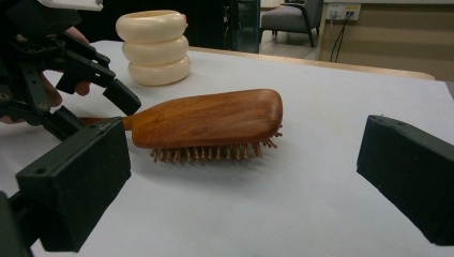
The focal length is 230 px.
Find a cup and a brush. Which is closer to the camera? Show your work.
Cup: at (155, 48), depth ≈ 33.5 cm
Brush: at (208, 120), depth ≈ 18.1 cm
Depths: 18.1 < 33.5
Closer: brush
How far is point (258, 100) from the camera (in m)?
0.191
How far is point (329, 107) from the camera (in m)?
0.284
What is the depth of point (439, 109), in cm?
26.6
